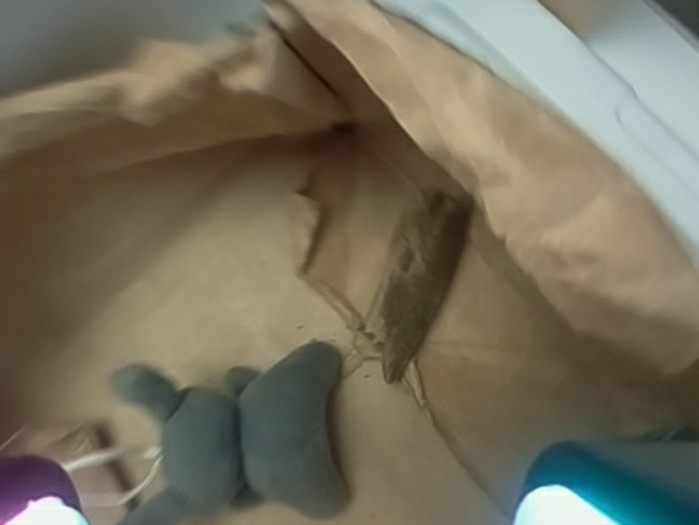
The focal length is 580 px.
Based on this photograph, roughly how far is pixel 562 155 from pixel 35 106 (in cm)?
10.6

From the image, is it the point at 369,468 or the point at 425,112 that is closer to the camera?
the point at 425,112

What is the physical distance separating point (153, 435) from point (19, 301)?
6.5 centimetres

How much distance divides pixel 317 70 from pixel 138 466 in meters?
0.15

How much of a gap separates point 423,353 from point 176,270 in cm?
9.3

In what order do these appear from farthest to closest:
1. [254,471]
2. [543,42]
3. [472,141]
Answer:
1. [543,42]
2. [254,471]
3. [472,141]

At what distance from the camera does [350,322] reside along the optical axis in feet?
0.66

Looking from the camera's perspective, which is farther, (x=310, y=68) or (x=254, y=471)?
(x=254, y=471)

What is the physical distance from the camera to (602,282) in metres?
0.11

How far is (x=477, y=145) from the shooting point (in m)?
0.10

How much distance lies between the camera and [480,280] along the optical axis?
0.21 meters

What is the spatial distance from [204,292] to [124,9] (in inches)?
3.75

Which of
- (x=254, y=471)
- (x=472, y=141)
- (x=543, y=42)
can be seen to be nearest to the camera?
(x=472, y=141)

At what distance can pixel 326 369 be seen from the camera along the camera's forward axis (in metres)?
0.19

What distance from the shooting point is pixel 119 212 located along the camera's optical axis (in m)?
0.19

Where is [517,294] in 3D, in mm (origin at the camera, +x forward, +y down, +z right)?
(205, 11, 58)

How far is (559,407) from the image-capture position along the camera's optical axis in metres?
0.20

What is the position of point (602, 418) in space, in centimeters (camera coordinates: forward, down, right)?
(19.6, 5.2, 8.5)

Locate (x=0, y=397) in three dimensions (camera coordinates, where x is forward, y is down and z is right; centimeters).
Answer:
(19.2, 4.9, -12.7)

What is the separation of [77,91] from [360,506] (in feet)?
0.51

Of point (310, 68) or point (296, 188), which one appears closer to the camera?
point (310, 68)

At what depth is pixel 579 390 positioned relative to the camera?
0.20 m

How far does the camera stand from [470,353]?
0.20 meters
